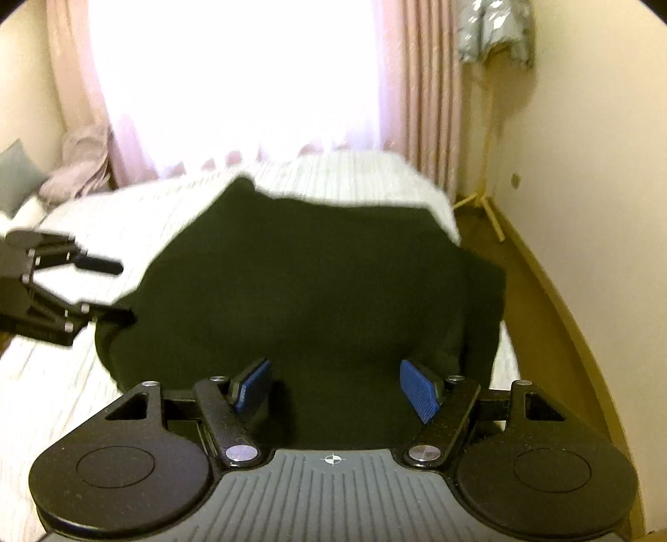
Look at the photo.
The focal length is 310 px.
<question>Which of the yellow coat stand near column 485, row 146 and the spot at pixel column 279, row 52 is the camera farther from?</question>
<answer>the yellow coat stand near column 485, row 146</answer>
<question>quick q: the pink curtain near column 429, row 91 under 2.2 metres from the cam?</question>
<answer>yep</answer>
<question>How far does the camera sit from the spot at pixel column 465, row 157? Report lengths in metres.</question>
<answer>1.62 metres</answer>
